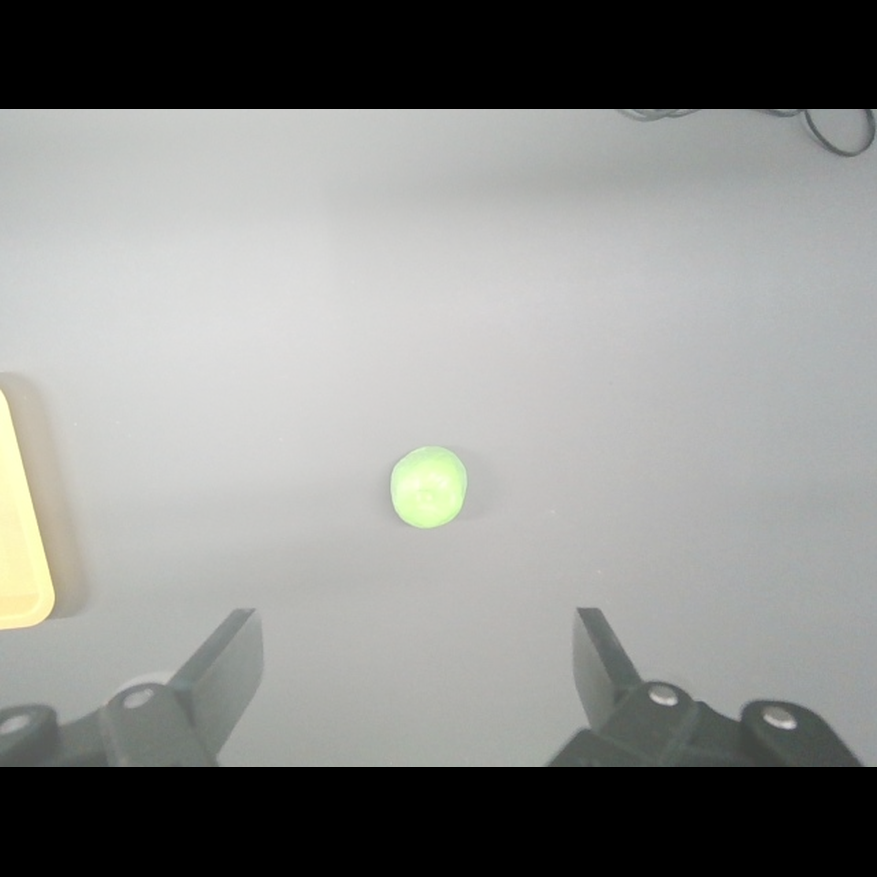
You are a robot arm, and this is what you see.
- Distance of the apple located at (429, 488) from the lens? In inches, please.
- about 18.8 inches
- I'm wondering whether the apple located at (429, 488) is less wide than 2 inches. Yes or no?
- no
